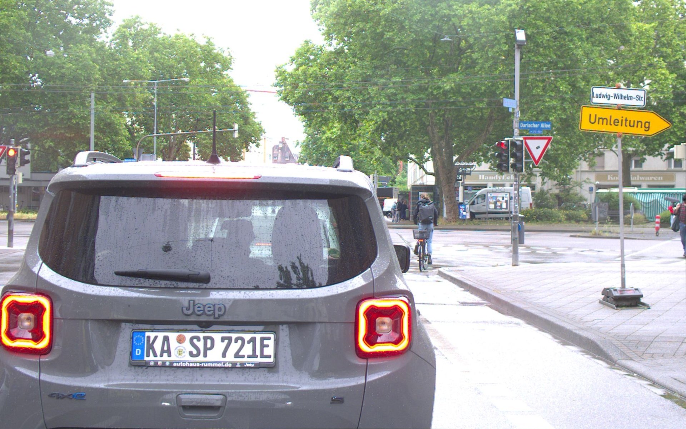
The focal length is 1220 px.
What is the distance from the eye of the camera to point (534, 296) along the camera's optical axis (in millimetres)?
18936

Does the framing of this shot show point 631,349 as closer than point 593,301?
Yes

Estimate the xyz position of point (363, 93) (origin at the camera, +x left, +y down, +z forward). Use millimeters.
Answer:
(-1309, -6786, 71768)

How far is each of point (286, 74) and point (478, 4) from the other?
1318 cm

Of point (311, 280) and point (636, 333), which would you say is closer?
point (311, 280)

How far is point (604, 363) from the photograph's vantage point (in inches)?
473

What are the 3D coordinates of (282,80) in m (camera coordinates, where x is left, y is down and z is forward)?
(3.65, -8.09, 76.84)

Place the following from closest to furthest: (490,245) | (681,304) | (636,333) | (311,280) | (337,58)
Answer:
1. (311,280)
2. (636,333)
3. (681,304)
4. (490,245)
5. (337,58)

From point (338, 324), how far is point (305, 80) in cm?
7112

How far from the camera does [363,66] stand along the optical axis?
71.1 metres

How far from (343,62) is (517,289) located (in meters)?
57.0

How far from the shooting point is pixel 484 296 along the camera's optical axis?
67.7 ft

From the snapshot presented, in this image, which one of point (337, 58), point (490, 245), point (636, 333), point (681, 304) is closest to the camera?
point (636, 333)

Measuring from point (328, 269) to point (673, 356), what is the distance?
27.8 feet

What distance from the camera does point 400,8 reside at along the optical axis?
69.9 meters

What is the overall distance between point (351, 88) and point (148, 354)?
6961 cm

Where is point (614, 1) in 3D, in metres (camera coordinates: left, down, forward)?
(-16.01, -12.11, 71.52)

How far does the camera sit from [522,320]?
1663cm

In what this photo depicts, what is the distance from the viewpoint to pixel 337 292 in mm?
4475

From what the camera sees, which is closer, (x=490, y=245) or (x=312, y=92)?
(x=490, y=245)

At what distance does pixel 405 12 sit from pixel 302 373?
67.6 m

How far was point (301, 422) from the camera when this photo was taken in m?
4.34

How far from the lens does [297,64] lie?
76370mm
